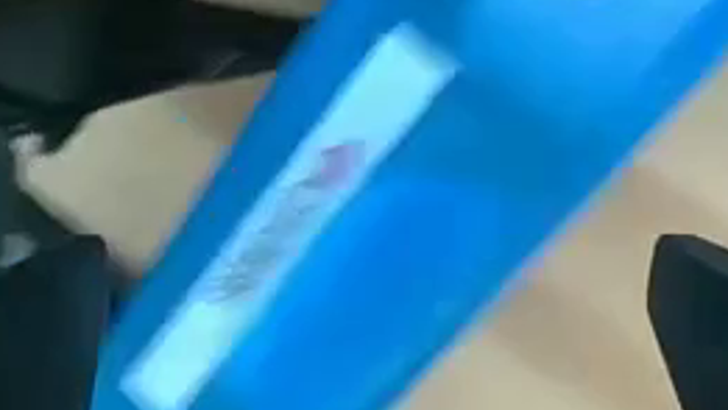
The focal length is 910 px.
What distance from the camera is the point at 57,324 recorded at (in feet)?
0.290

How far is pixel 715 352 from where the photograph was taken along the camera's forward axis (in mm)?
97

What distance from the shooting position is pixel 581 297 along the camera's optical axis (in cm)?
25.6

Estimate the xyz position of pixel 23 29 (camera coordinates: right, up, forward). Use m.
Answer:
(-0.062, 0.032, 0.161)

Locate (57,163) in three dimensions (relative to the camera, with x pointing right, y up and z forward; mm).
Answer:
(-107, 15, 310)

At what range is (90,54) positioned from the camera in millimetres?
168

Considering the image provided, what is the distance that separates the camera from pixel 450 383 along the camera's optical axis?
0.917 ft

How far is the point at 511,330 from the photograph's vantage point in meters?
0.266

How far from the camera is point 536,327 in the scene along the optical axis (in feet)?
0.863

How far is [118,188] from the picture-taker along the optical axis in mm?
303

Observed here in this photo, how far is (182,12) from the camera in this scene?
0.180 metres
